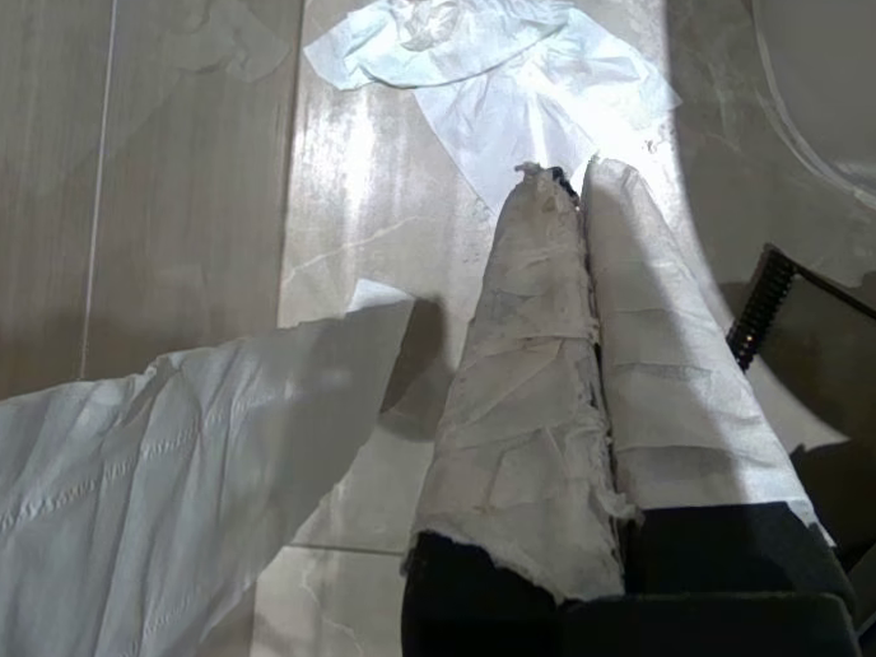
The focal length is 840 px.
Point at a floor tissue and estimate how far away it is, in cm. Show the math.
Position in the image: (498, 74)
Opposite edges: (444, 147), (557, 2)
Span in the image = √((557 - 444)² + (147 - 2)²) = 184 px
Physical span ≈ 13.7 cm
Depth = focal length · physical span / span in the image = 840 · 13.7 / 184 = 62.5 cm
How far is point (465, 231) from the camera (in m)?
0.62
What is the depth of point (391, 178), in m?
0.62
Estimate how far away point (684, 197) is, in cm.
61.6
